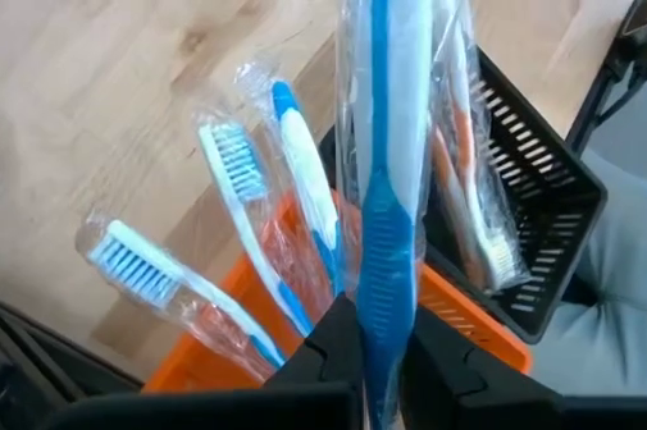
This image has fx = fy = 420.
Tell me the gap between the fingertips and the black basket located at (541, 192). I need it in cm. Return JSON.
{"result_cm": 20.5}
how far ahead along the gripper direction is the orange basket located at (464, 319)
I need it in cm. Return JSON.
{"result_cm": 8.2}
how far left or right do the fingers have to go to be in line with the orange basket located at (464, 319)
I need it in cm. Return JSON. Use signs: + is right.
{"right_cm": 5.2}
Is moving up or moving down in the wrist cam view what aims the gripper at the orange basket located at (464, 319)? Return JSON.
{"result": "down"}
